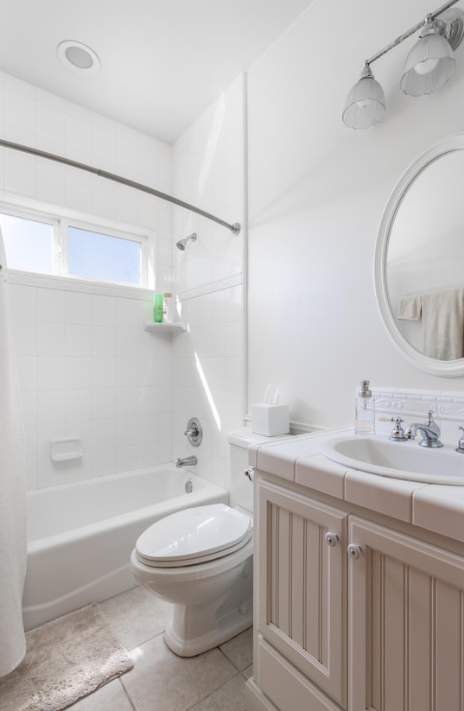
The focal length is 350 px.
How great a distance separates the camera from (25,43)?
1.87m

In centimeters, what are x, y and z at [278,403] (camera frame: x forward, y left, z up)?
(168, -23, -24)

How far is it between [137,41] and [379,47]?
1.19 meters

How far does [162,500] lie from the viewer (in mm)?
2397

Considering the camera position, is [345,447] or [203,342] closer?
[345,447]

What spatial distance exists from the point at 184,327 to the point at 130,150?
4.13 feet

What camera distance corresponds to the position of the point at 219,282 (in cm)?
214

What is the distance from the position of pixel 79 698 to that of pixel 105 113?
3.00 m

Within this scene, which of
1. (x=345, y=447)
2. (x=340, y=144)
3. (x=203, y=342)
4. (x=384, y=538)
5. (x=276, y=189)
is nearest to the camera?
(x=384, y=538)

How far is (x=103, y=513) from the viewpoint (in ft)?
7.22

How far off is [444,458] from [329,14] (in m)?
1.83

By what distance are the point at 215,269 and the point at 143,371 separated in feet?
2.94

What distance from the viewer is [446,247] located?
1.11m

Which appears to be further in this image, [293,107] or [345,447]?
[293,107]

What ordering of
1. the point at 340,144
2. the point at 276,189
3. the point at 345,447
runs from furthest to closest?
the point at 276,189 > the point at 340,144 > the point at 345,447

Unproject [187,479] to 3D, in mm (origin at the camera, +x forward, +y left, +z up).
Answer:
(2307, 297, -845)

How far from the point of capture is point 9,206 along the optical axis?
7.07 feet

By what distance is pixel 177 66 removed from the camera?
198 centimetres

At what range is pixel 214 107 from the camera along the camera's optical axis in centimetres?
224

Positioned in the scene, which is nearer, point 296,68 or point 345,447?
point 345,447

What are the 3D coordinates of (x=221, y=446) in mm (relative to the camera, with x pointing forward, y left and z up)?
(2075, 61, -557)

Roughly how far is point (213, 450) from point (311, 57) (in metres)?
2.03

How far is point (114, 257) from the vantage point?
2.54 metres
